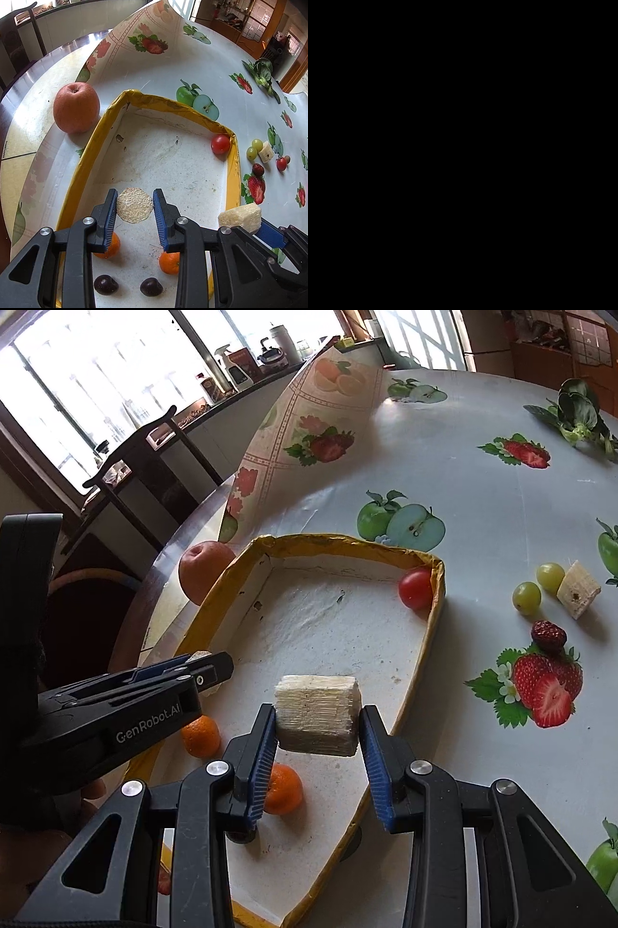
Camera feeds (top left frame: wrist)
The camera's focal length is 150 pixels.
Report the depth value at the pale round fruit slice at (134,207).

about 10.8 cm

Report the depth value at point (222,48).

about 32.7 cm

Report the depth value at the cherry tomato at (220,144).

about 20.6 cm

Report the depth value at the yellow-rimmed white tray at (234,165).

about 19.0 cm

